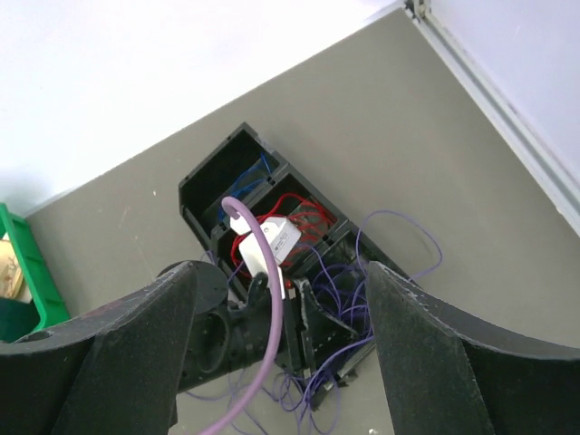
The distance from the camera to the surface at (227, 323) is 27.4 cm.
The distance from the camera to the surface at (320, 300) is 44.5 cm.
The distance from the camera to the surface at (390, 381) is 11.4 cm.
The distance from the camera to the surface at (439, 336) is 7.8 cm.
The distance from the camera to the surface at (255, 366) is 47.4 cm.
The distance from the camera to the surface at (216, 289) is 27.0 cm.
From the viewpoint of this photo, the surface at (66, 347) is 6.3 cm away.
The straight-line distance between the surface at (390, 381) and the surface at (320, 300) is 33.5 cm.
